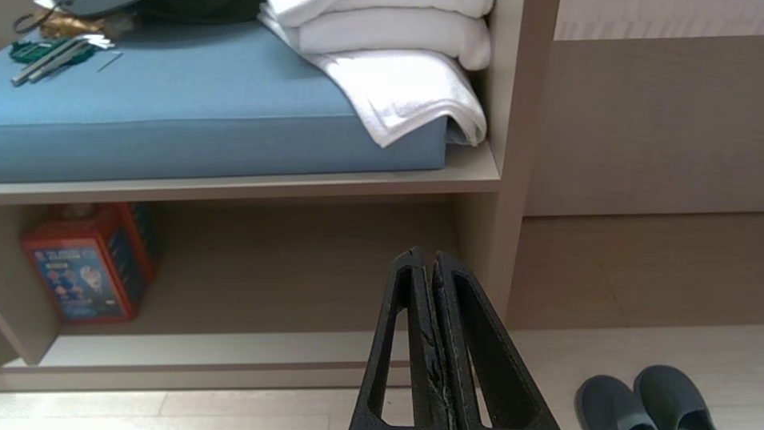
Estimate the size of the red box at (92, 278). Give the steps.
Actual size ≈ 20.9 cm
Opposite edges: (65, 214), (110, 321)
Size in pixels = √((110 − 65)² + (321 − 214)²) = 116 px
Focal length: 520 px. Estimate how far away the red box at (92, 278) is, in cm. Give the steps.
Distance = focal length × actual size ÷ size in pixels = 520 × 20.9 ÷ 116 = 93.7 cm
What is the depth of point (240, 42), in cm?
80.0
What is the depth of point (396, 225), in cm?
117.3
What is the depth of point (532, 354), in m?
0.99
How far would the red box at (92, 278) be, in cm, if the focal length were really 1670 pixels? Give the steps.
Distance = focal length × actual size ÷ size in pixels = 1670 × 20.9 ÷ 116 = 300.9 cm
